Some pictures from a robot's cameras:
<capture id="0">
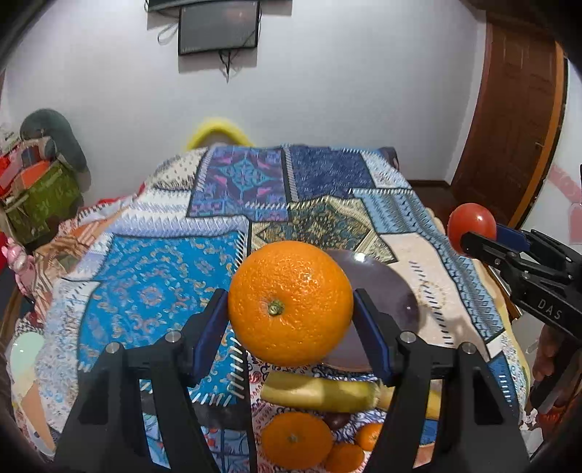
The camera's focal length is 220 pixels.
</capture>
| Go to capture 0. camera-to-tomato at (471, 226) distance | 13.4 cm |
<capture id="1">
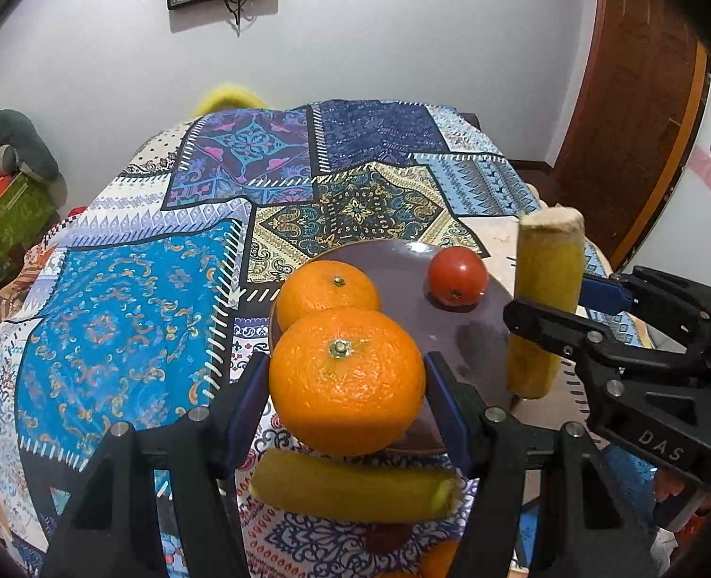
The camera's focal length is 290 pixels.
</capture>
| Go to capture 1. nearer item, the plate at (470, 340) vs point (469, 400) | point (469, 400) |
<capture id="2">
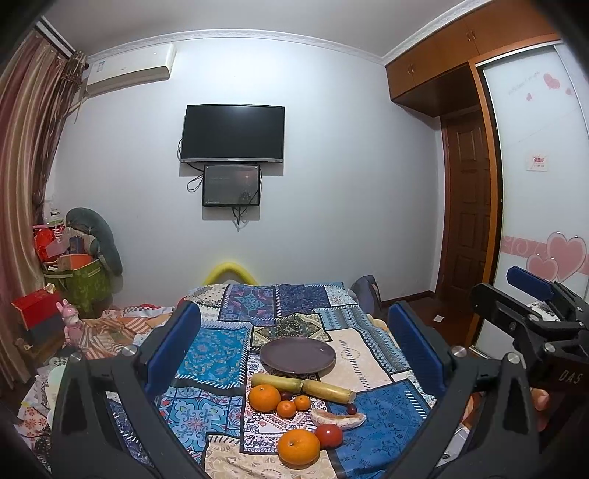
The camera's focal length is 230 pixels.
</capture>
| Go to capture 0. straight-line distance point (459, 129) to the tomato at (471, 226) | 217.8 cm |
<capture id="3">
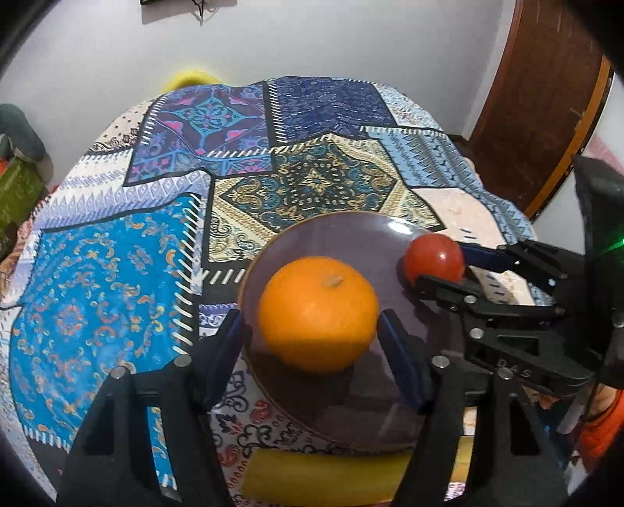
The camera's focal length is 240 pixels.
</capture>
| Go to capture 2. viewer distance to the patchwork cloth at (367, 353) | 54.1 cm |
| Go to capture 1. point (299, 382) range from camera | 9.3 cm |
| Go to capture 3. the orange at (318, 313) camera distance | 10.0 cm |
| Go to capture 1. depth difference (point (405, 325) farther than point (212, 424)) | 14.9 cm |
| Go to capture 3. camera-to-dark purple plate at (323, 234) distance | 19.9 cm |
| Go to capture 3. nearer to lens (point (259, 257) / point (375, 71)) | point (259, 257) |
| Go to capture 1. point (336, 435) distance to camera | 9.0 cm |
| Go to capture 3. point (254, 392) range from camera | 12.9 cm |
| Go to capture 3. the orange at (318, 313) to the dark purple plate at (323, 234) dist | 10.7 cm |
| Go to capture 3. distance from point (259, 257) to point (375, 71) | 138.1 cm |
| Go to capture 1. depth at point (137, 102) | 72.2 cm |
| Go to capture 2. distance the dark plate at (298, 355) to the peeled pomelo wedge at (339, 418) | 24.5 cm |
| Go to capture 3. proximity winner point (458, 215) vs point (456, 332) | point (456, 332) |
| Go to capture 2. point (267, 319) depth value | 76.2 cm |
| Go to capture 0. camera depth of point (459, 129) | 147.4 cm |
